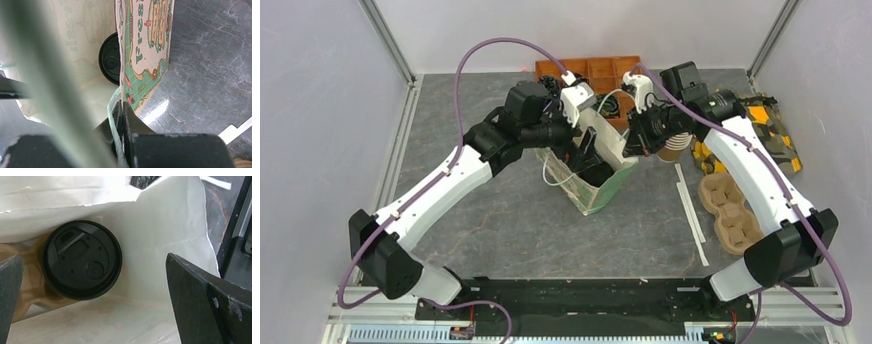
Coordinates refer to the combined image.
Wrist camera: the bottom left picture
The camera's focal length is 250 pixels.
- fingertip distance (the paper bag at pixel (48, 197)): 2.3 inches
